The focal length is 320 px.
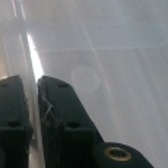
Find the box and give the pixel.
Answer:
(140, 62)

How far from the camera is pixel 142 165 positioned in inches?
2.90

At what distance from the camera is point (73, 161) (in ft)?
0.264

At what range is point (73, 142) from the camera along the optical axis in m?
0.080

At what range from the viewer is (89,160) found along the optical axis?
7.8 cm

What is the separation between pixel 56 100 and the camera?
9.4 cm

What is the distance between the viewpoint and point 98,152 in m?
0.077

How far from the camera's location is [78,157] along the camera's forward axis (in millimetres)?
81
